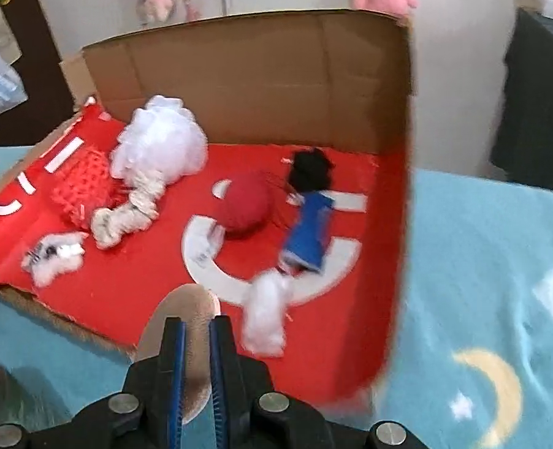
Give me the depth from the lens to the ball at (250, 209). 27.7 cm
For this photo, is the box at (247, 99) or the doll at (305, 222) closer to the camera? the doll
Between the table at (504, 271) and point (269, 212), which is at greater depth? point (269, 212)
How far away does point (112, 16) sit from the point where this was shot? 125.3 cm
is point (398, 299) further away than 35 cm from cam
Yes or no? no
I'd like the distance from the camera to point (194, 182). 35.9 cm
